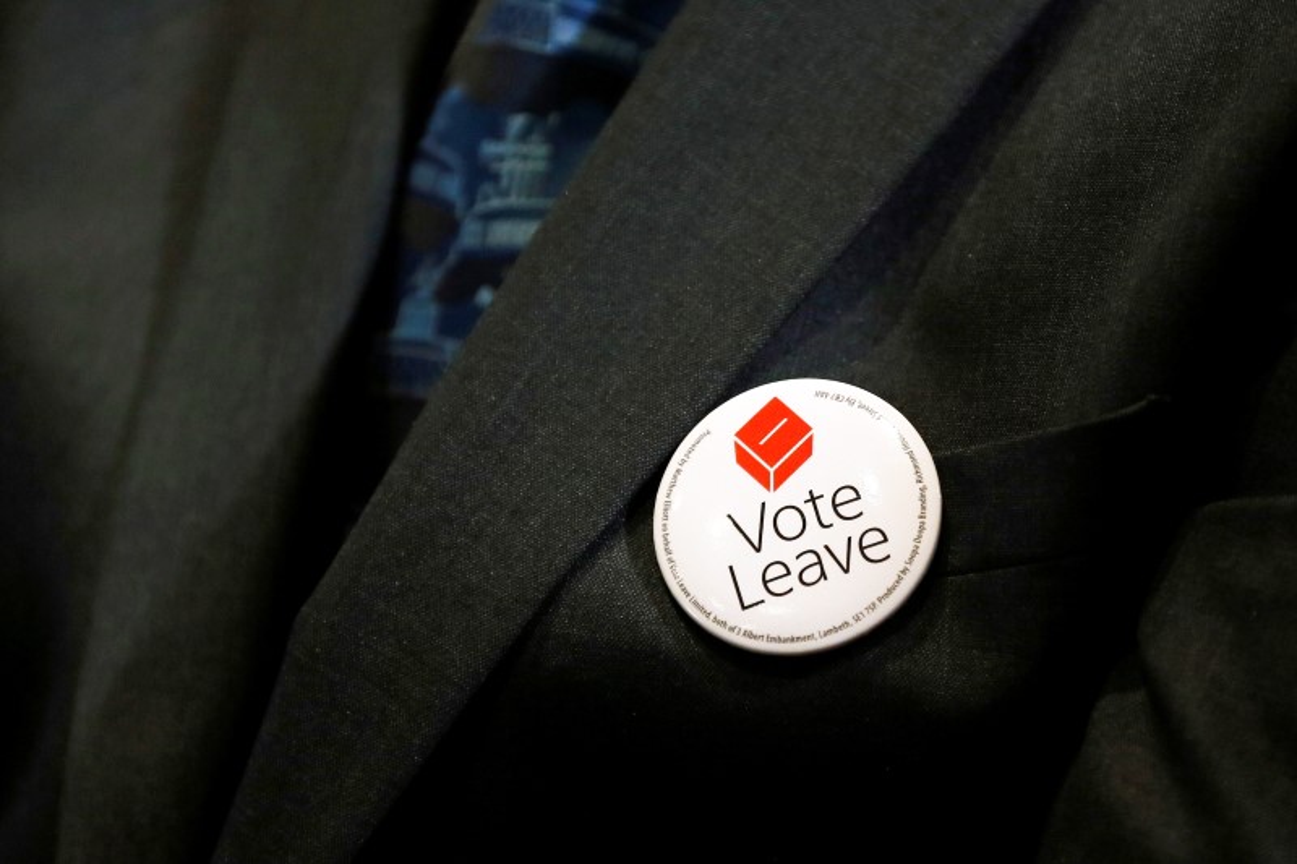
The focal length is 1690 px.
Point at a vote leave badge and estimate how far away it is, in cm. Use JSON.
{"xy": [796, 517], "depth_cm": 22.0}
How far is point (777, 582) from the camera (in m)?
0.219
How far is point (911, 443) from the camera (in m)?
0.221
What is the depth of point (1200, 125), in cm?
22.5
